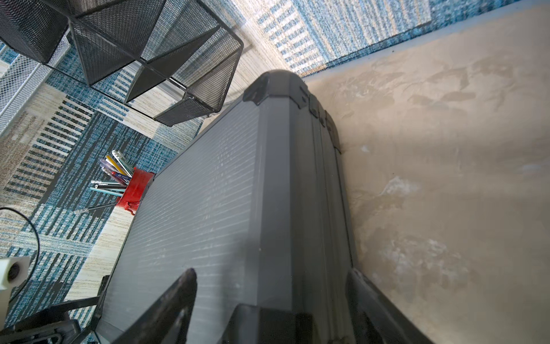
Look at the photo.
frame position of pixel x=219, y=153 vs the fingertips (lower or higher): higher
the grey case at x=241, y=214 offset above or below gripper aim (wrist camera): 1.5 cm up
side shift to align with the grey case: 1.9 cm to the left
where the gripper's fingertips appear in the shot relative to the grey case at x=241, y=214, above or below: below
